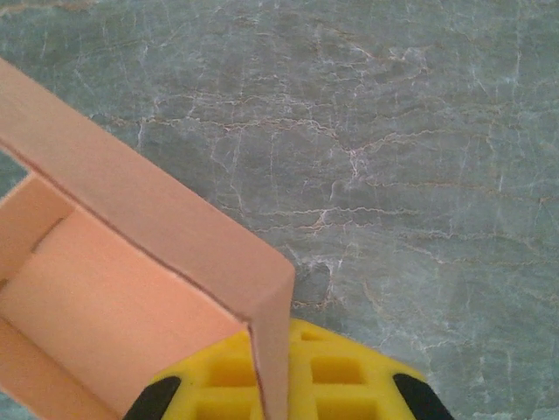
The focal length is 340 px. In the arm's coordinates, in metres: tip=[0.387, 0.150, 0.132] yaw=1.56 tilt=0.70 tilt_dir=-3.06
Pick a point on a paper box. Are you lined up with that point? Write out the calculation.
Paper box: pixel (127, 275)
Where the gripper would land if lowered straight down: (298, 312)
Offset right in the picture ≈ -0.102 m
Offset up in the picture ≈ 0.021 m
Picture right, in the arm's axes = (cos(yaw), sin(yaw)) = (cos(1.56), sin(1.56)) = (0.011, 1.000)
Picture up, in the arm's axes = (-sin(yaw), cos(yaw)) = (-1.000, 0.011)
Move = offset right × picture right + offset up × picture up = -0.102 × (0.011, 1.000) + 0.021 × (-1.000, 0.011) = (-0.022, -0.102) m
New position = tip + move = (0.387, 0.150) + (-0.022, -0.102) = (0.365, 0.048) m
Length of the move = √((-0.022)² + (-0.102)²) = 0.104 m
Lined up (within 0.02 m)? 0.104 ≥ 0.02, so no
